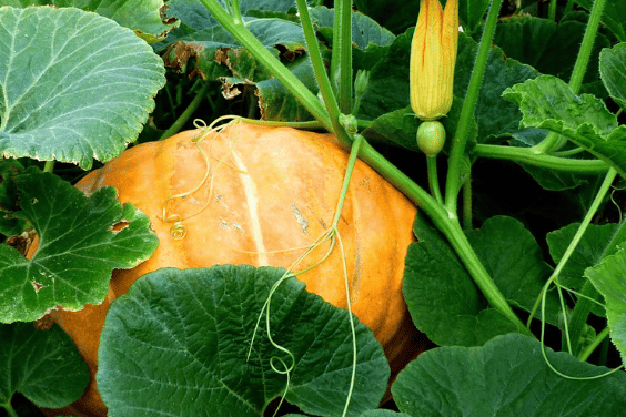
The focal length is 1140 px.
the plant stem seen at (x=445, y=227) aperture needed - 0.7 inches
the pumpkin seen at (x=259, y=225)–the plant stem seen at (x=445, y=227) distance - 7.2 inches
